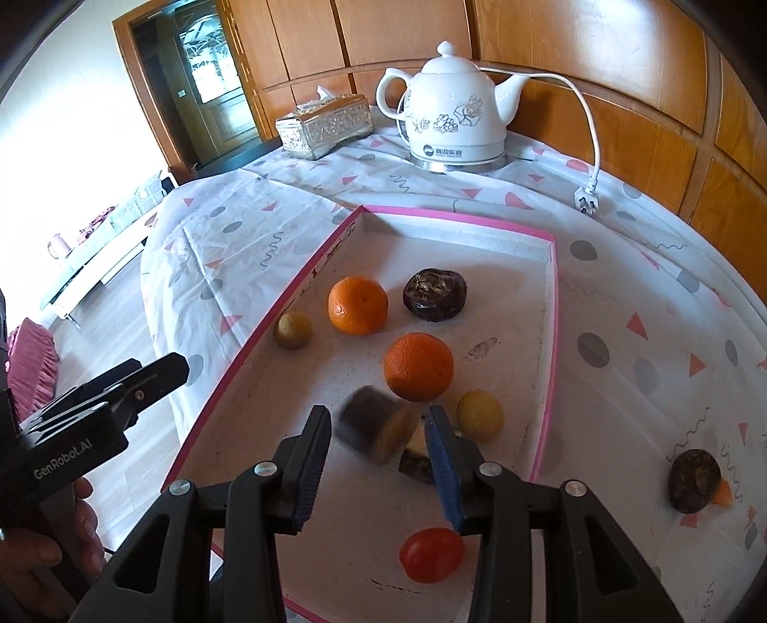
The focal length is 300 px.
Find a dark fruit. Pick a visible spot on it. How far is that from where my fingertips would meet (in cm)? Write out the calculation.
Where the fingertips would meet: pixel (379, 415), depth ≈ 12.9 cm
Dark fruit: pixel (435, 294), depth ≈ 19.2 cm
Ahead = object depth - fingertip depth = 19.2 - 12.9 = 6.3 cm
Right of the fingertips ≈ 3.8 cm
Down from the fingertips ≈ -6.3 cm
Straight-line distance = √(ahead² + right² + down²) = √(6.3² + 3.8² + (-6.3)²) = 9.7 cm
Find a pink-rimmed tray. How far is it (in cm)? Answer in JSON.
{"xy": [554, 307], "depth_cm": 16.6}
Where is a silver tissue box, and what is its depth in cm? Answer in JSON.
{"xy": [326, 126], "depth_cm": 45.1}
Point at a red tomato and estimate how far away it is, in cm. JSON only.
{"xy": [432, 555], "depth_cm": 10.3}
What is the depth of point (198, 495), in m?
0.063
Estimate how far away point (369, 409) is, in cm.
14.0
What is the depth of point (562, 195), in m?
0.290
